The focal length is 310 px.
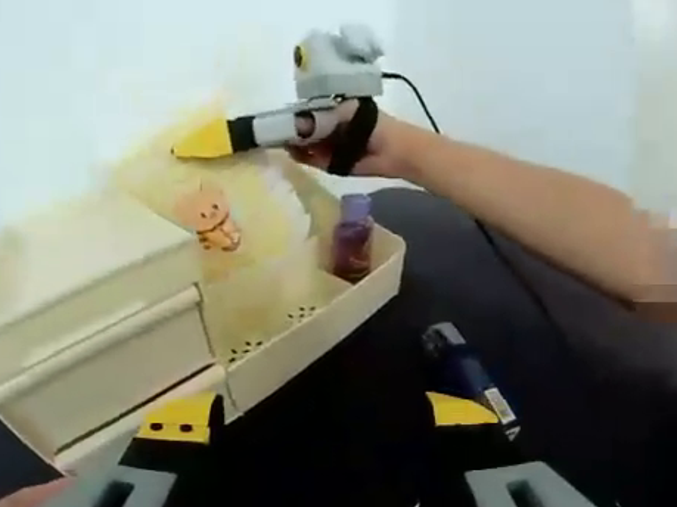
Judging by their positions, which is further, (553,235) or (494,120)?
(494,120)

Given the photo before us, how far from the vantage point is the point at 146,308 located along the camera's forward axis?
122mm

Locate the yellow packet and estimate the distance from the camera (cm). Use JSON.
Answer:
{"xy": [223, 207], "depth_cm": 25.8}

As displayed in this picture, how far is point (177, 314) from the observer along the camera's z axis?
138 mm

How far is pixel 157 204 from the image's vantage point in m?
0.232

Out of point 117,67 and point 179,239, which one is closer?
point 179,239

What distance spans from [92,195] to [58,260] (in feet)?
0.534

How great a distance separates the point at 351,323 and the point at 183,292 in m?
0.174

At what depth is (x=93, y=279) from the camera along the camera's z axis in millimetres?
99

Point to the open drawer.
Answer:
[306, 314]

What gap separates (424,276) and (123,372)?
0.329 meters

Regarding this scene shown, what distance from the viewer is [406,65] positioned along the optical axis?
1.905 ft

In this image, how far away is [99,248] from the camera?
12.3 centimetres

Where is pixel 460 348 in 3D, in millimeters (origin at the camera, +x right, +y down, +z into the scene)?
(98, 75, 228)

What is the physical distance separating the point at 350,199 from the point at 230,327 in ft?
0.515

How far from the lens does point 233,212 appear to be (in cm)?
26.5

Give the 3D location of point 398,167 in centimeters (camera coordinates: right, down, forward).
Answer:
(5.8, -8.1, 28.3)

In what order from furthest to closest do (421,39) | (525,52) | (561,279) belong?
1. (421,39)
2. (525,52)
3. (561,279)

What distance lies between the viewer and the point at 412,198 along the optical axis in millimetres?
645
